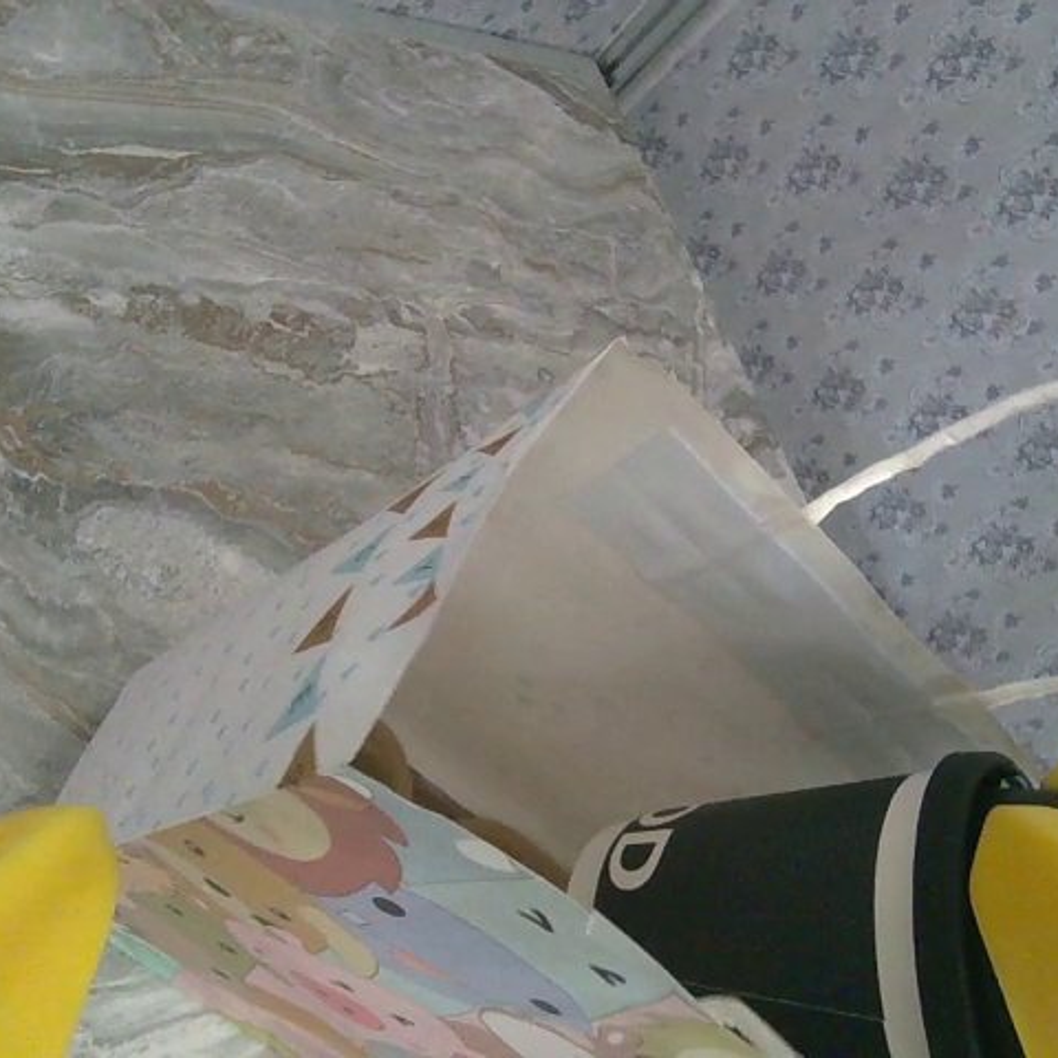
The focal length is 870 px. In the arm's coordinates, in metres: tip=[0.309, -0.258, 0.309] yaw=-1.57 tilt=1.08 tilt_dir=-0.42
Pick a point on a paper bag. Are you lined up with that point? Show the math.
Paper bag: at (600, 627)
Spot straight below the gripper: (38, 947)
Gap right in the picture ≈ 0.101 m
Gap up in the picture ≈ 0.085 m
Picture right, in the arm's axes = (cos(yaw), sin(yaw)) = (cos(-1.57), sin(-1.57)) = (0.001, -1.000)
Picture up, in the arm's axes = (-sin(yaw), cos(yaw)) = (1.000, 0.001)
Move = gap right × picture right + gap up × picture up = 0.101 × (0.001, -1.000) + 0.085 × (1.000, 0.001) = (0.085, -0.101) m
Target = tip + move = (0.309, -0.258) + (0.085, -0.101) = (0.394, -0.359) m
Distance to move = √(0.085² + (-0.101)²) = 0.132 m
Lined up (within 0.02 m)? 0.132 ≥ 0.02, so no
